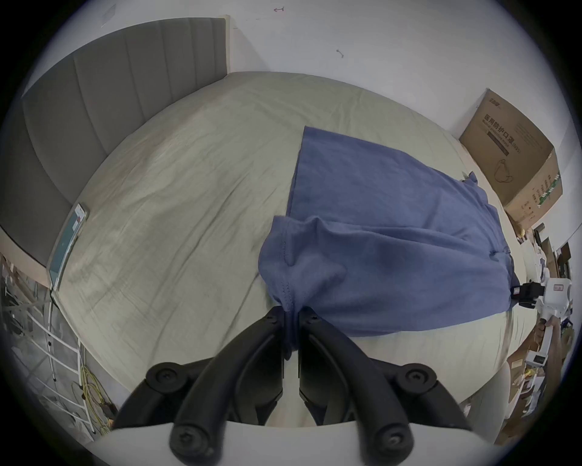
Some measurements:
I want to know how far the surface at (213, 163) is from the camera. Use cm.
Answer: 22.3
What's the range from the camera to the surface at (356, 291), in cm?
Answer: 15.2
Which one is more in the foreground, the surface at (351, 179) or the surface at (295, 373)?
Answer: surface at (295, 373)
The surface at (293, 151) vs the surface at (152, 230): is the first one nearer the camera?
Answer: No
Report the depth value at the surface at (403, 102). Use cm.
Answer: 63.9
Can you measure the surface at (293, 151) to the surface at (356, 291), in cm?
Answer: 21.7
